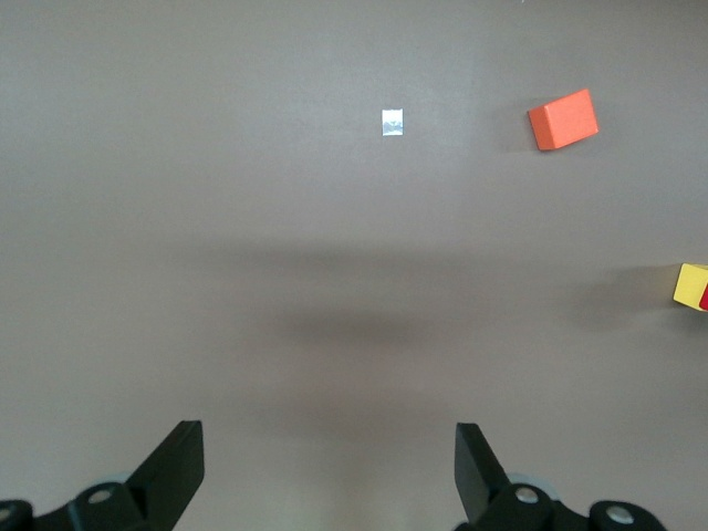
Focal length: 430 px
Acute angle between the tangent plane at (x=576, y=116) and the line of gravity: 89 degrees
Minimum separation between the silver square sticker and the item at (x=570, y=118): 141 millimeters
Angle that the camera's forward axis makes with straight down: 14 degrees
